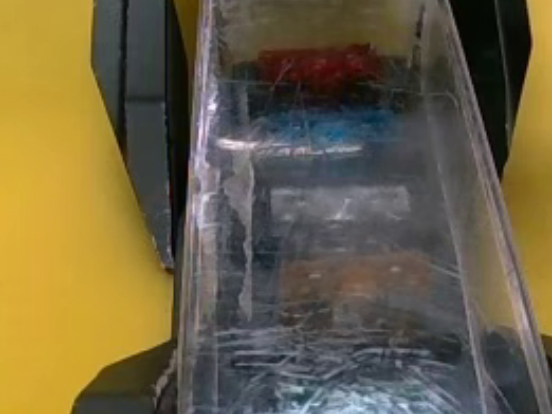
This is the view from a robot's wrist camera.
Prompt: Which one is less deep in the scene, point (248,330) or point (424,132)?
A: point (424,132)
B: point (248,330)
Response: B

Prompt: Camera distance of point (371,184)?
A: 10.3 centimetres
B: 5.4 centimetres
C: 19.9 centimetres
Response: A

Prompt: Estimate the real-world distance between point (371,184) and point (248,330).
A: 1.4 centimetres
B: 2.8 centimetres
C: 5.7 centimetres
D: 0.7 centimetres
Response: B

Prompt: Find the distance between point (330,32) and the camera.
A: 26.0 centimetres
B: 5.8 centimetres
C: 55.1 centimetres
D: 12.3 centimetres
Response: D

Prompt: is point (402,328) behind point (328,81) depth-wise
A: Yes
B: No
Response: B

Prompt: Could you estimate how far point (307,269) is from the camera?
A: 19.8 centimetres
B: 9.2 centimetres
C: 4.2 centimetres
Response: B

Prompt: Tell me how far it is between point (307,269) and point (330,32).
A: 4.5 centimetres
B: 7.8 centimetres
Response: A

